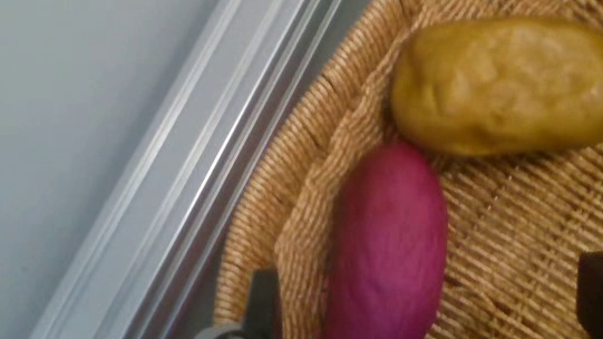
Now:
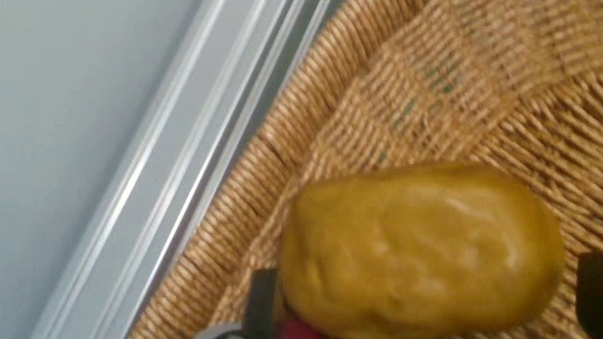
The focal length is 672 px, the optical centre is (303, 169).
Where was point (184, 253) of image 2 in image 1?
[322, 75]
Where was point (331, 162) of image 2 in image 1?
[434, 17]
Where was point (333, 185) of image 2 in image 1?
[448, 27]
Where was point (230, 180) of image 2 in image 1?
[362, 17]
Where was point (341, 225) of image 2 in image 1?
[456, 58]
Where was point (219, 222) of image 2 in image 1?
[351, 51]
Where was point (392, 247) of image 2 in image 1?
[499, 74]
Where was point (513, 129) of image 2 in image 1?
[585, 3]
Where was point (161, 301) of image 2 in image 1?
[302, 111]
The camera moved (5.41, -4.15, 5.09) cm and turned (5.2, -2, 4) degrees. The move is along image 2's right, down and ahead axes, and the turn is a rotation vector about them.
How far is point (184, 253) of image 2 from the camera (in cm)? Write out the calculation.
Same point in image 1: (322, 75)
Lens distortion: small
Without the rotation = (322, 75) rotated by (-5.2, 2, -4) degrees = (341, 135)
Disparity in x = 341 - 184 = 157 px
Pixels from centre = 341 - 303 = 38 px
Depth = (focal length * move right - pixels from centre * move ahead) / disparity = (672 * 5.41 - 38 * 5.09) / 157 = (3635.52 - 193.42) / 157 = 3442.1 / 157 = 21.9 cm
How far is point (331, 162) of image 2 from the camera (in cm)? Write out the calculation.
Same point in image 1: (434, 17)
Lens distortion: small
Without the rotation = (434, 17) rotated by (-5.2, 2, -4) degrees = (447, 70)
Disparity in x = 447 - 331 = 116 px
Pixels from centre = 447 - 303 = 144 px
Depth = (focal length * move right - pixels from centre * move ahead) / disparity = (672 * 5.41 - 144 * 5.09) / 116 = (3635.52 - 732.96) / 116 = 2902.56 / 116 = 25.0 cm
